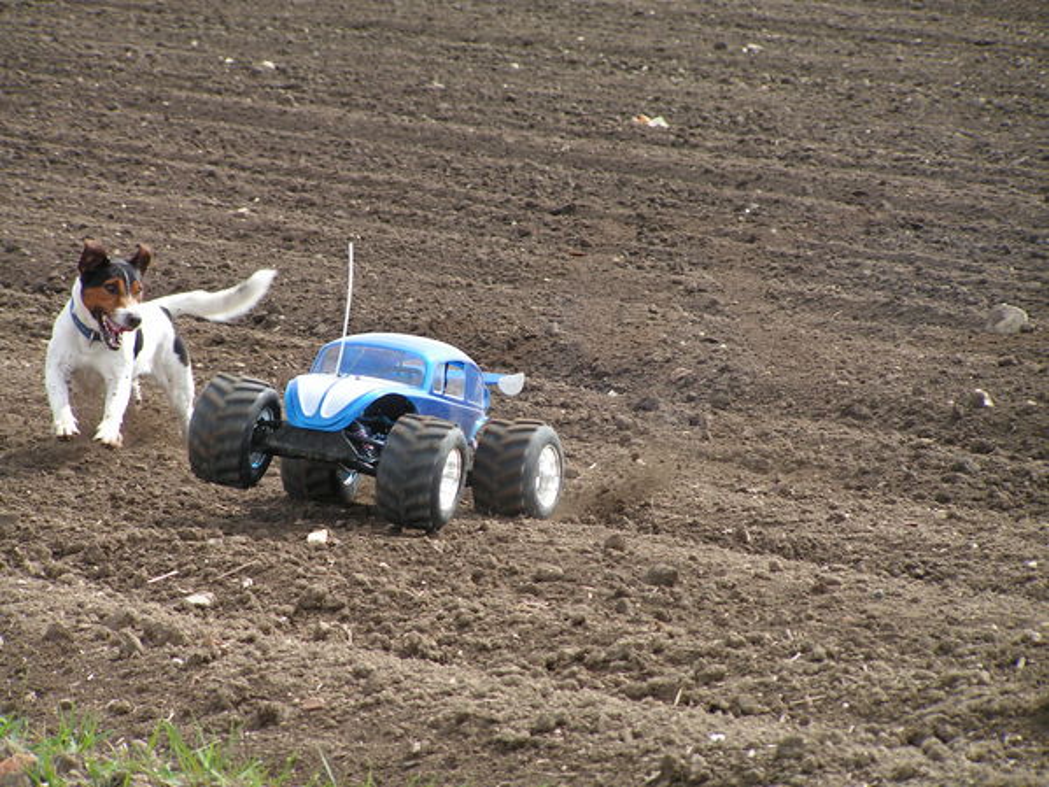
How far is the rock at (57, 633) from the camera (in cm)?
1190.3
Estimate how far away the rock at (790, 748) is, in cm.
1063.1
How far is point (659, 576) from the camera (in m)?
10.91
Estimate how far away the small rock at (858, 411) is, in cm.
1529.7
